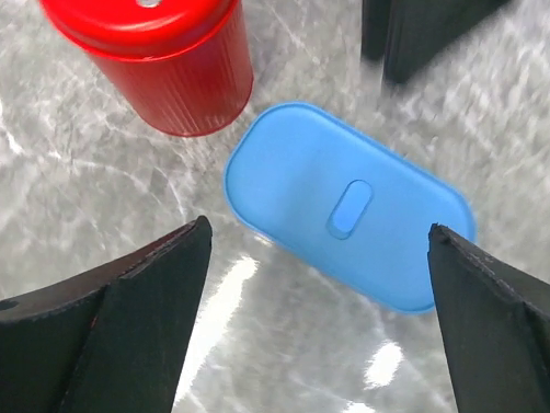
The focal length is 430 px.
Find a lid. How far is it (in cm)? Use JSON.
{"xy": [309, 182], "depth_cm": 31.4}
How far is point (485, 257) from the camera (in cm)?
11.2
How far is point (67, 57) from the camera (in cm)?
36.2
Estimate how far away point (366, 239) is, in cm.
31.1
